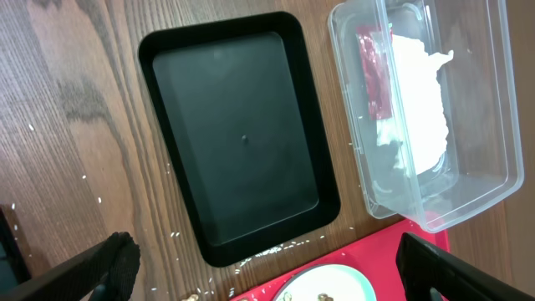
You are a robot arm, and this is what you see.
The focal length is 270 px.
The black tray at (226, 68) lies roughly 28.6 cm from the fingertips.
